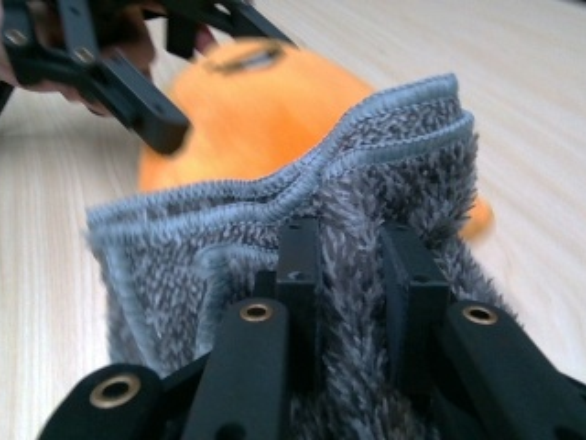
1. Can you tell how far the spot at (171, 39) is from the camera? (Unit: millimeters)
230 mm, roughly.
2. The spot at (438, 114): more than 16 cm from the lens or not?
no
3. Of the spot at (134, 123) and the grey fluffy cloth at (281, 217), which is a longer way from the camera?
The spot at (134, 123).
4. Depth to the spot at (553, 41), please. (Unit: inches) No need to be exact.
15 in from the camera.
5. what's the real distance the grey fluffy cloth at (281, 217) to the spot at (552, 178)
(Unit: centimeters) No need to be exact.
They're about 22 cm apart.
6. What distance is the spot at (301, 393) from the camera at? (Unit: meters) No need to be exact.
Roughly 0.07 m from the viewpoint.
